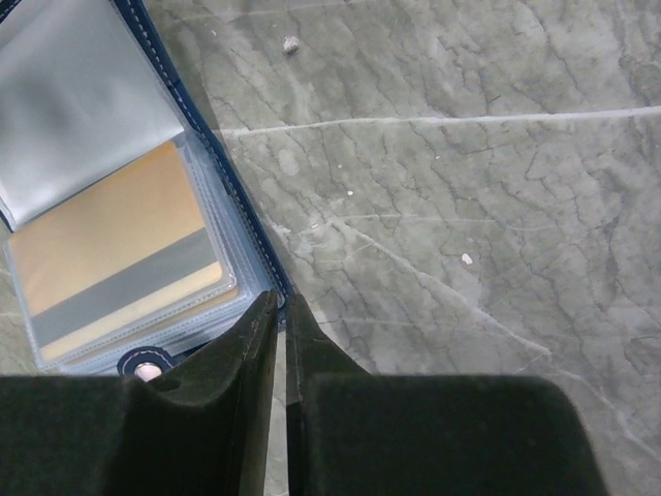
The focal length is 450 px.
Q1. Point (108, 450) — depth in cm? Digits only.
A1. 2.9

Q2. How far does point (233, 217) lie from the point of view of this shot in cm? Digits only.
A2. 16.0

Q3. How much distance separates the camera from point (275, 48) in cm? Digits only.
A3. 15.7

